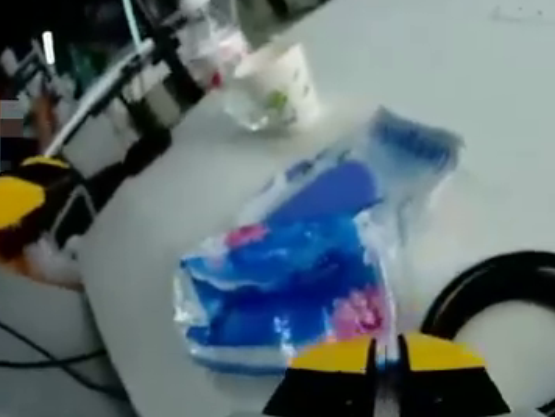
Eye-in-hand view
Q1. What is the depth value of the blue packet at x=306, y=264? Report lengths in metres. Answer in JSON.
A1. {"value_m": 0.172}

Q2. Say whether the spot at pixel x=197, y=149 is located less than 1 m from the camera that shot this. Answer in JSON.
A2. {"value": true}

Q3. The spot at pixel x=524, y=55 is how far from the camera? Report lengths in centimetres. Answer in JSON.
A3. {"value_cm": 23.1}

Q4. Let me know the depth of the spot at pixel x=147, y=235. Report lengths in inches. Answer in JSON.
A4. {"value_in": 14.3}

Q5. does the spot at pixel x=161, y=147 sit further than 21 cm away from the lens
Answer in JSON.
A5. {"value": true}

